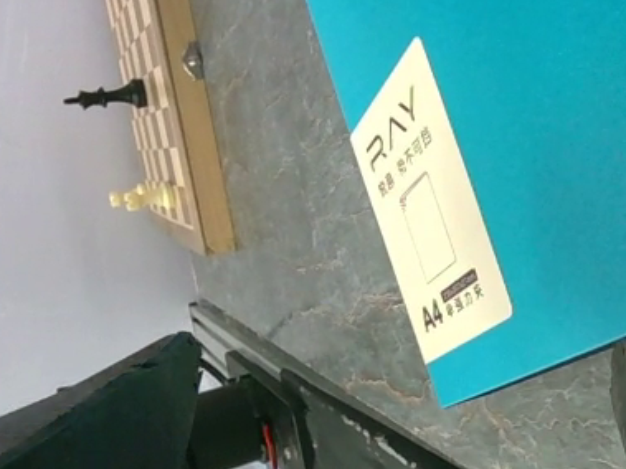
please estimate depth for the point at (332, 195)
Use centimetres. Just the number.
34.2
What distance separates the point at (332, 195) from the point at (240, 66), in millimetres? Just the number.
142
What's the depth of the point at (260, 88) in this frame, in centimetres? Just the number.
41.6
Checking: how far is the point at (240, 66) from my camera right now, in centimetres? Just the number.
44.5
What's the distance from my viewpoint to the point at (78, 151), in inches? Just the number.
31.8
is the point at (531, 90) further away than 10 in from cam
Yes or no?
No.
